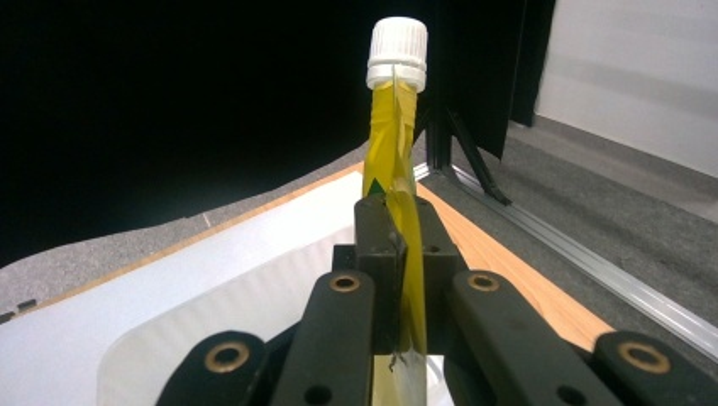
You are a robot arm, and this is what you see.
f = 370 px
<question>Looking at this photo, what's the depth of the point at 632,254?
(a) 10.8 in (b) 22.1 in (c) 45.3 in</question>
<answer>c</answer>
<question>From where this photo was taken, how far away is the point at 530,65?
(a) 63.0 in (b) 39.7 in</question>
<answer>a</answer>
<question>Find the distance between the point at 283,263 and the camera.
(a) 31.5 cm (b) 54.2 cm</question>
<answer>a</answer>
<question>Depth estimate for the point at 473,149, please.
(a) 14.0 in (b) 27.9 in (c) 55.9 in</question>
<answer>c</answer>
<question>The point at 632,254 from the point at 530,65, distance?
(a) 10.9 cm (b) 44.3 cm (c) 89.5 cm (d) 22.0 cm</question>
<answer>c</answer>
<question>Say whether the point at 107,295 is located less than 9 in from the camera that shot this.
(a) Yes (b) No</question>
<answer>b</answer>
